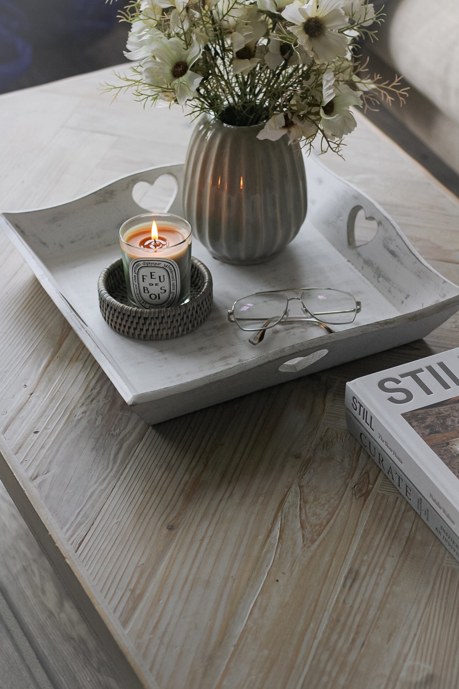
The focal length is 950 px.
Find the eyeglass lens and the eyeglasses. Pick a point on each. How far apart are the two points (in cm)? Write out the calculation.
Eyeglass lens: at (330, 305), depth ≈ 102.0 cm
Eyeglasses: at (279, 309), depth ≈ 100.3 cm
Offset across the image ≈ 5.6 cm
Depth offset = 102.0 - 100.3 = 1.7 cm
Straight-line distance = sqrt(offset across the image^2 + depth offset^2) = sqrt(5.6^2 + 1.7^2) = 5.9 cm
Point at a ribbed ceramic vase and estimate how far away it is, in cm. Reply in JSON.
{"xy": [242, 192], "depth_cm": 99.6}
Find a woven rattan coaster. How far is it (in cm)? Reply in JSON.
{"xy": [153, 316], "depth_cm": 95.8}
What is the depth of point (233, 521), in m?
0.858
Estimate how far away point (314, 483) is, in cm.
88.5
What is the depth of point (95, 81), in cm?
144.4
